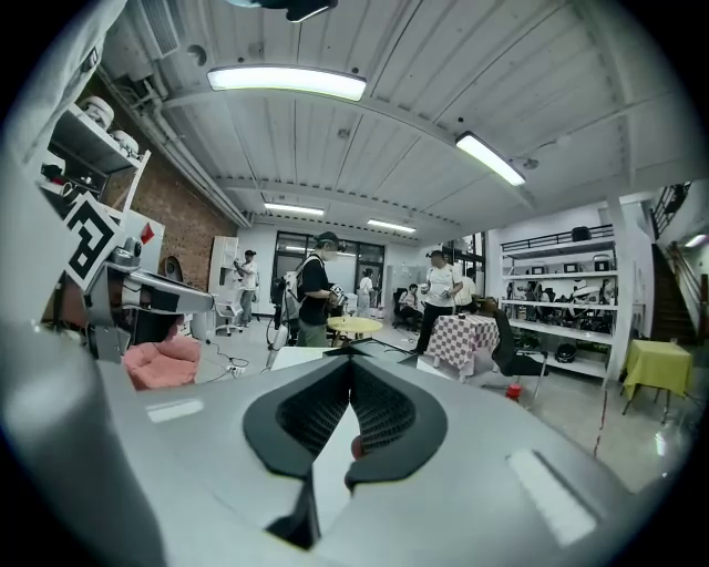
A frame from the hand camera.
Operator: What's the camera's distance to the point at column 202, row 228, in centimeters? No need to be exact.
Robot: 256 cm
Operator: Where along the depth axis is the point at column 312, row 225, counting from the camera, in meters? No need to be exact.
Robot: 4.73 m
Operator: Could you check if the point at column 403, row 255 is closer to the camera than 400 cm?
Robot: no
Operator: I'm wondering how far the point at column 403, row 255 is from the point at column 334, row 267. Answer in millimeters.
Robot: 2303 mm
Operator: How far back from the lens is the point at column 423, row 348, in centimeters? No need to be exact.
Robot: 262 cm
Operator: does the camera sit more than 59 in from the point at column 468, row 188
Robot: yes
